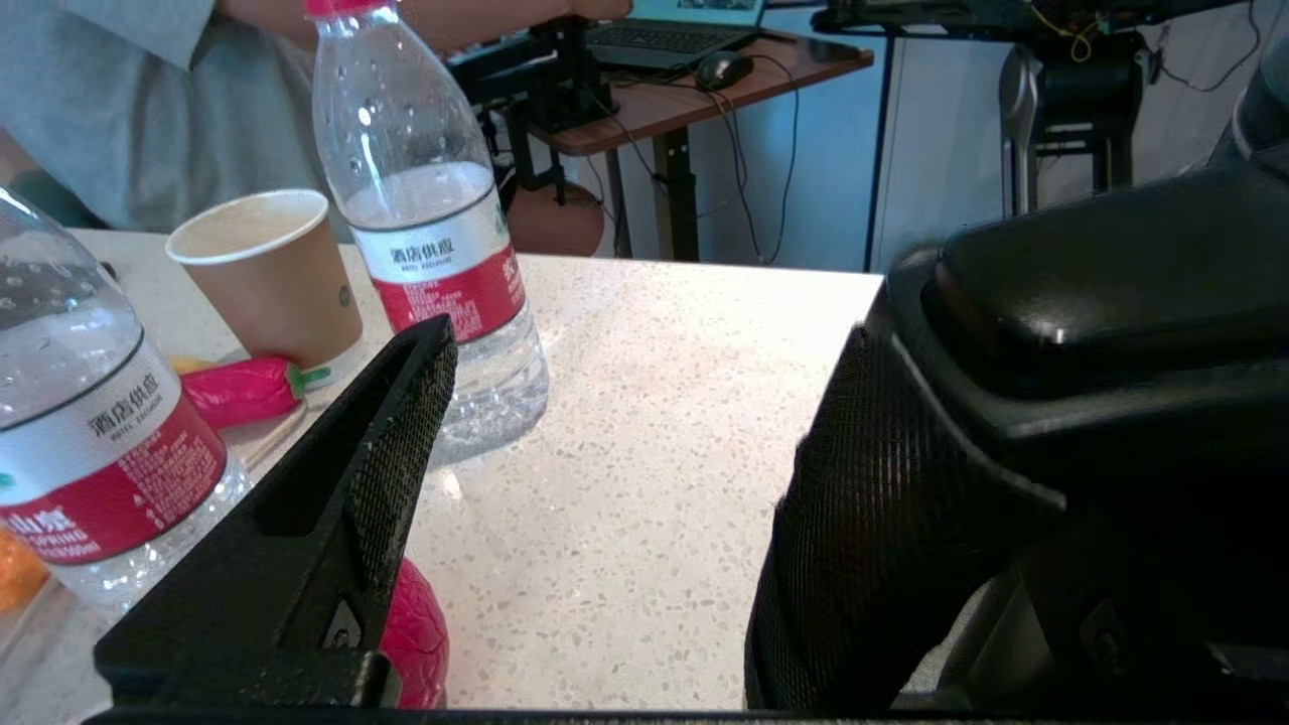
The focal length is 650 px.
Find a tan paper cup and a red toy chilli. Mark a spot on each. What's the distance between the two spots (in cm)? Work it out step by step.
Tan paper cup: at (266, 271), depth ≈ 32.1 cm
Red toy chilli: at (237, 389), depth ≈ 33.3 cm
Difference in the image plane ≈ 6.3 cm
Depth difference = 33.3 - 32.1 = 1.2 cm
Total distance = sqrt(difference in the image plane^2 + depth difference^2) = sqrt(6.3^2 + 1.2^2) = 6.4 cm
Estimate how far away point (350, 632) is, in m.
0.08
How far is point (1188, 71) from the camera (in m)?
1.11
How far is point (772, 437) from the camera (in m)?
0.31
